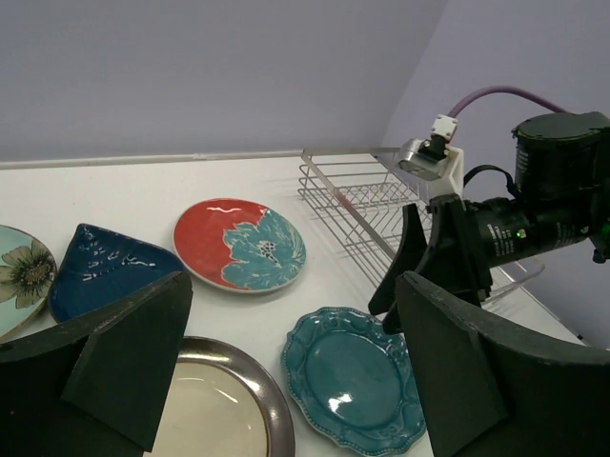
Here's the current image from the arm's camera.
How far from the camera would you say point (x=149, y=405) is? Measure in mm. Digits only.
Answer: 109
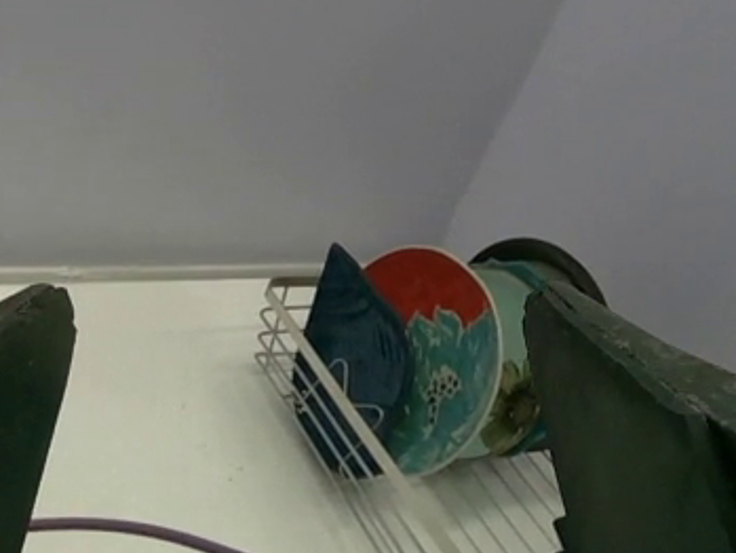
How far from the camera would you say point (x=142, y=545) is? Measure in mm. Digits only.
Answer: 641
